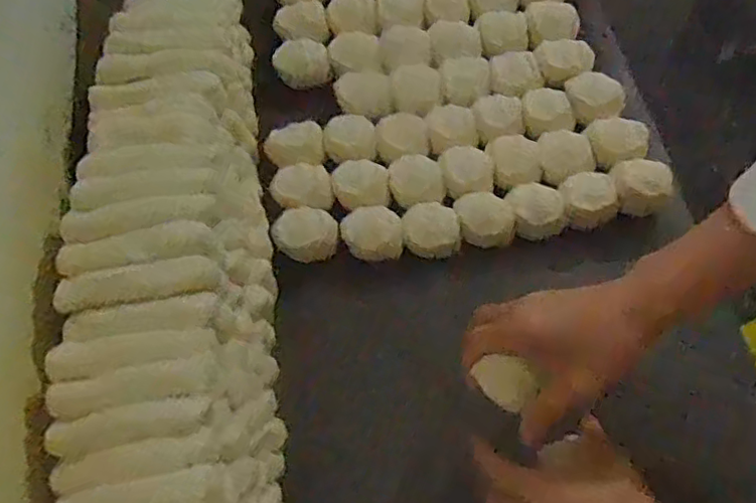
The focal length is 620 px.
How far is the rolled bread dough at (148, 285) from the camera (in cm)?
48.4
